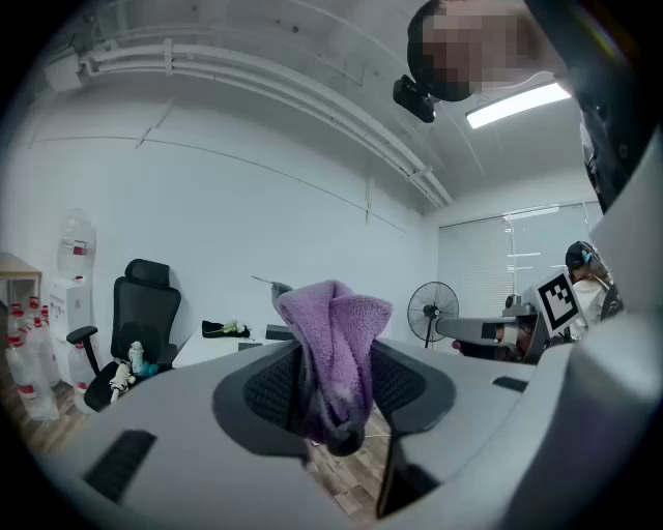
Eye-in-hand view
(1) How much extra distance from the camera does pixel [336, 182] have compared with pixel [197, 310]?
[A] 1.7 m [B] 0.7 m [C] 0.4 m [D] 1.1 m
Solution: B
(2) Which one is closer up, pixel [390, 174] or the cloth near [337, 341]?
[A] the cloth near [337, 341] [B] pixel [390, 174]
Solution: A
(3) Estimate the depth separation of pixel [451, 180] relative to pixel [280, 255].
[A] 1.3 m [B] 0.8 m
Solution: B
